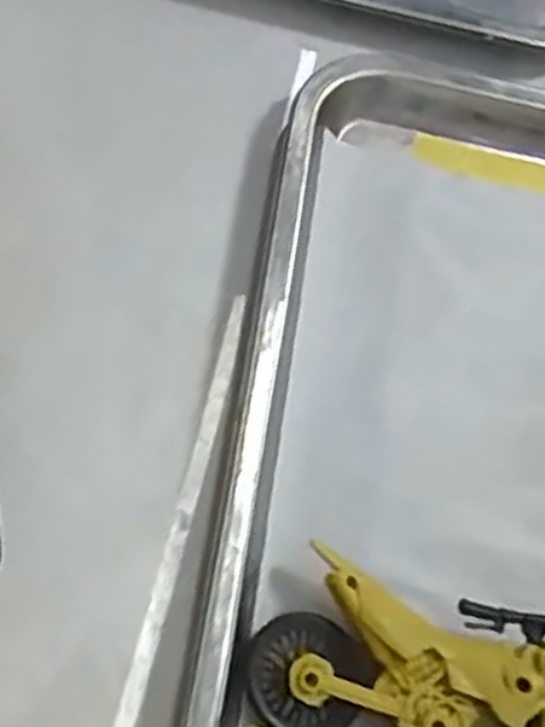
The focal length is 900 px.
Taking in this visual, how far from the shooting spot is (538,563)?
13.61 inches

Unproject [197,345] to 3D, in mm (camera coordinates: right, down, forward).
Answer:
(-31, -8, 366)

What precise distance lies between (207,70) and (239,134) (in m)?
0.036

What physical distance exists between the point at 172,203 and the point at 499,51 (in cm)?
16.5

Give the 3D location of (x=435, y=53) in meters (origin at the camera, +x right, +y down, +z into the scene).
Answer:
(0.073, -0.142, 0.407)

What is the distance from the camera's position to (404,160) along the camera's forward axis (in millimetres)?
401

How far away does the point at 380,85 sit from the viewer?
0.392 meters

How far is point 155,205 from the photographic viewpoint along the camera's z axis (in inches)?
15.15

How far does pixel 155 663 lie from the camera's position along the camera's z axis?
1.071 ft

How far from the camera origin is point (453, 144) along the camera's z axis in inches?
15.85

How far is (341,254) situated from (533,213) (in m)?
0.088

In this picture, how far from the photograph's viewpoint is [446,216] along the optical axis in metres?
0.385

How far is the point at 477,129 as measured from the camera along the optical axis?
399 millimetres

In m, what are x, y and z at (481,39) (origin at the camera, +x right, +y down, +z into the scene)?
(0.094, -0.149, 0.410)

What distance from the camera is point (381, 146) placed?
0.399m
